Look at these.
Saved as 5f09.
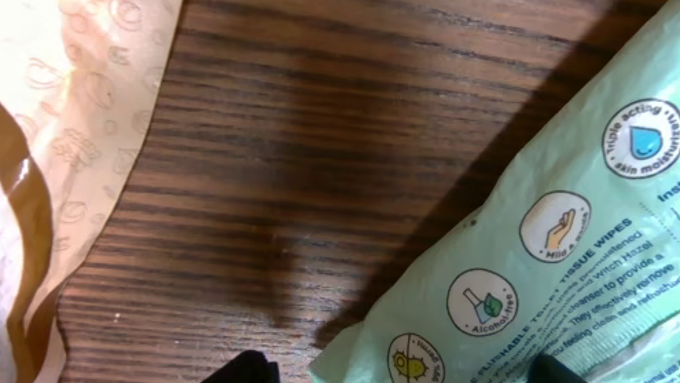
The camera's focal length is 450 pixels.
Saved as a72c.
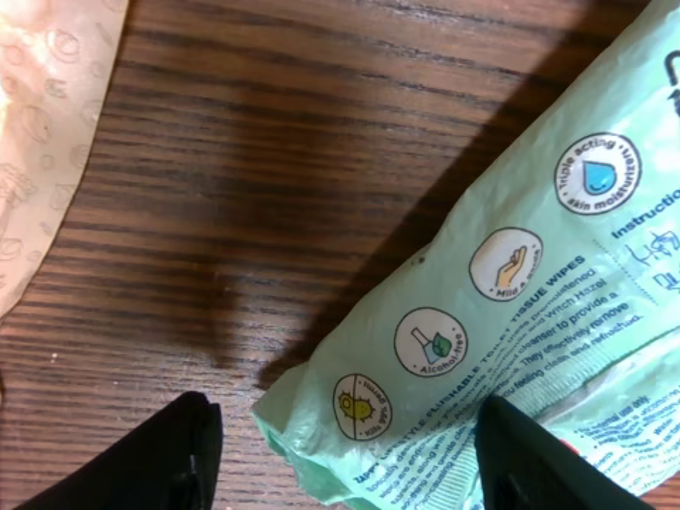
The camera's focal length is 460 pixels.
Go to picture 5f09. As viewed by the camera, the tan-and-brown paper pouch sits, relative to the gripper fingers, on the left.
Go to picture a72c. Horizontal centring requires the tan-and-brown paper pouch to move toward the right.
